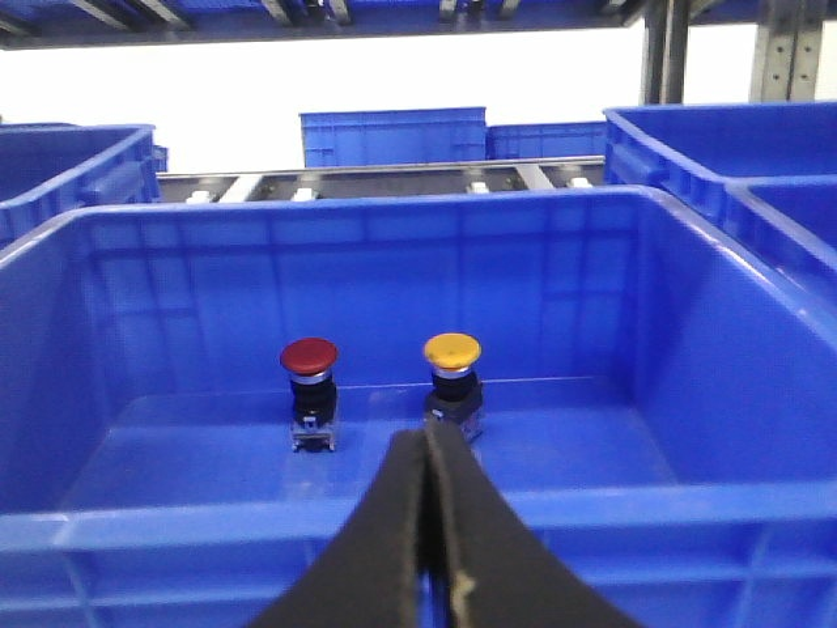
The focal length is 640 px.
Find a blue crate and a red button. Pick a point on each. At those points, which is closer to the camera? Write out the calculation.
Blue crate: pixel (733, 505), depth ≈ 18.5 cm
Red button: pixel (311, 357), depth ≈ 43.5 cm
Comparison: 18.5 < 43.5
Answer: blue crate
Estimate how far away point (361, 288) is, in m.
0.490
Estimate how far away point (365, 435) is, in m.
0.479
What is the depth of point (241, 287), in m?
0.487
